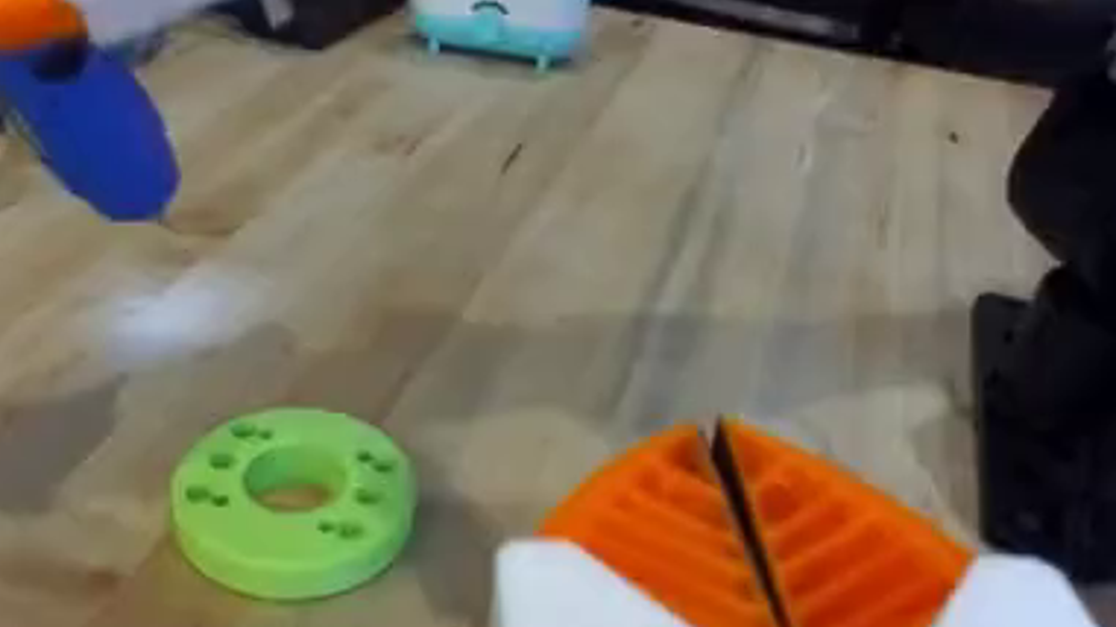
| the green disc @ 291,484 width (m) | 0.085 |
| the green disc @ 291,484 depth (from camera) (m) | 0.405 |
